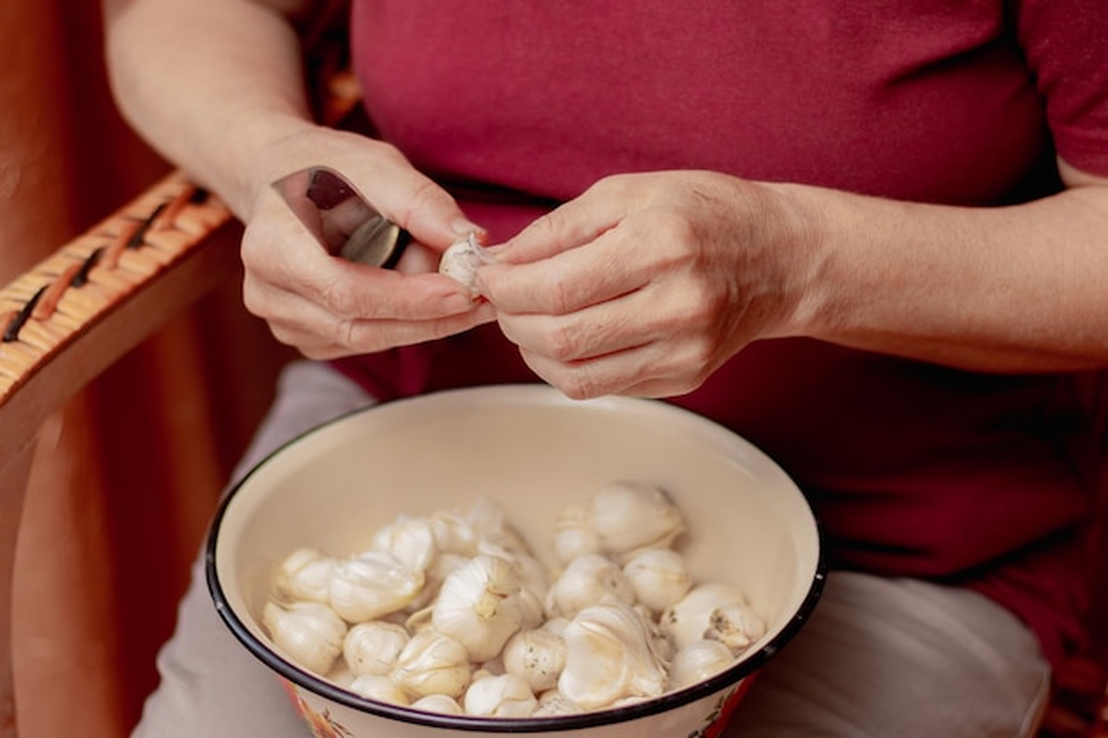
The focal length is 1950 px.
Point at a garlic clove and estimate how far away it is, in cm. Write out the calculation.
Pixel: (609, 657)
Endpoints: (599, 606), (618, 699)
Apparent span = sqrt((618 - 599)**2 + (699 - 606)**2) = 95 px
Physical span ~ 3.6 cm
Distance from the camera = focal length * physical span / apparent span = 1950 * 3.6 / 95 = 73.9 cm
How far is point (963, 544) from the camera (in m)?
0.85
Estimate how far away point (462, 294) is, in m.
0.74
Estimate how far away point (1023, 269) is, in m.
0.79
